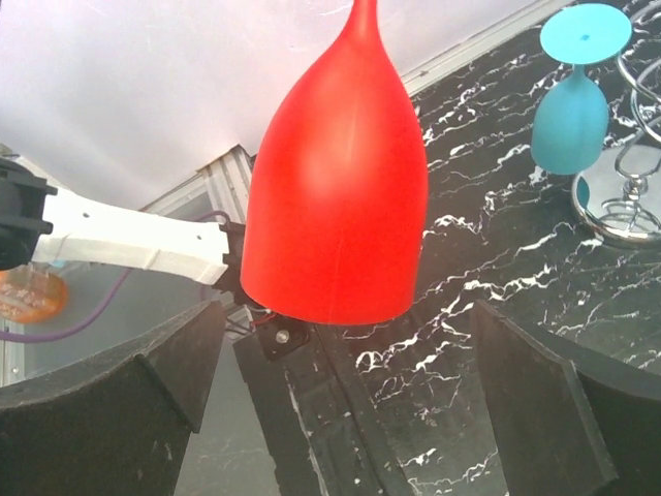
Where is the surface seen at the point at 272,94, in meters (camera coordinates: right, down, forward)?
(-0.101, -0.267, 0.787)

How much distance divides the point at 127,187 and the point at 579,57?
0.737m

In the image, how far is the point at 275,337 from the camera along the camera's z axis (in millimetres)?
640

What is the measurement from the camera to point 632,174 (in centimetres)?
52.0

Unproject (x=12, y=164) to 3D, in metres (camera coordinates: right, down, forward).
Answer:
(-0.303, -0.079, 0.439)

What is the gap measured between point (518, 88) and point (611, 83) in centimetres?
13.1

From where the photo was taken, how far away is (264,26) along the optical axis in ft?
2.268

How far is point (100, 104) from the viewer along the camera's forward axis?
692 millimetres

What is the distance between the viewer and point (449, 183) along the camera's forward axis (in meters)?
0.662

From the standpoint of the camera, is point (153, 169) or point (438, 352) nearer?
point (438, 352)

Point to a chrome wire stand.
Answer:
(636, 191)

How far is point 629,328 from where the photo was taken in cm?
49.1

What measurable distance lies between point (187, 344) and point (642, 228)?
22.85 inches

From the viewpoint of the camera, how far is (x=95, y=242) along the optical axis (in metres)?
0.460

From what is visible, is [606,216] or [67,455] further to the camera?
[606,216]

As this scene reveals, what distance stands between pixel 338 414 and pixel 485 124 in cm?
48.2

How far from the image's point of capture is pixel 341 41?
0.578 feet
